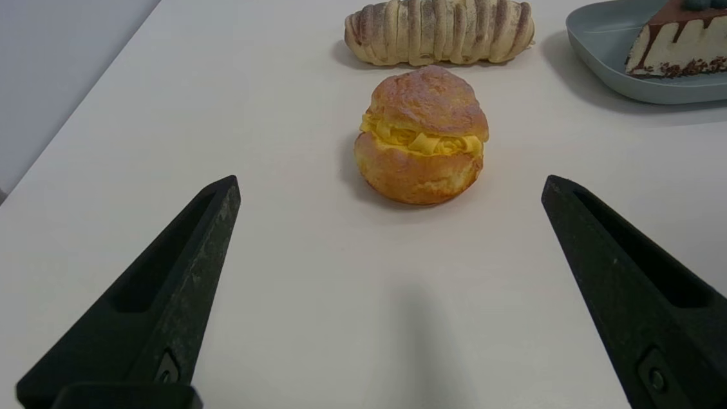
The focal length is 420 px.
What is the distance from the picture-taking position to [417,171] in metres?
0.214

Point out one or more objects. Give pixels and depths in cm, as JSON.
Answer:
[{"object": "pale striped long bread", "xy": [439, 28], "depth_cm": 31.4}]

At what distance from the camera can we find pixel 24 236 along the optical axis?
9.84 inches

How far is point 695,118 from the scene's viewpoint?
265 millimetres

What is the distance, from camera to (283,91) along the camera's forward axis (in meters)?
0.338

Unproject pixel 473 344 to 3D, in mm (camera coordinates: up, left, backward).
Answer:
(-60, -47, -178)

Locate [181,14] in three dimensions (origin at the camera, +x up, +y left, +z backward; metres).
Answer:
(0.226, 0.217, -0.483)

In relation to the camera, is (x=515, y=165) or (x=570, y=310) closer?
(x=570, y=310)

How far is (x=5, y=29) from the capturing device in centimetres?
29.3

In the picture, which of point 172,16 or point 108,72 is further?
point 172,16

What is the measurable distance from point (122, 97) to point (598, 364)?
394mm

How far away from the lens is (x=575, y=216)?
0.106 metres

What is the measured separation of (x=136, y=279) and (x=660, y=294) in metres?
0.101

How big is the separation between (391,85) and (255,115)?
0.133m

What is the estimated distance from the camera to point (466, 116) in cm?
21.6

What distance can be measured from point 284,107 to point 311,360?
20.4 cm

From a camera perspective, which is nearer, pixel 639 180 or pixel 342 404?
pixel 342 404

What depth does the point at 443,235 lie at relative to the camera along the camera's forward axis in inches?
8.66
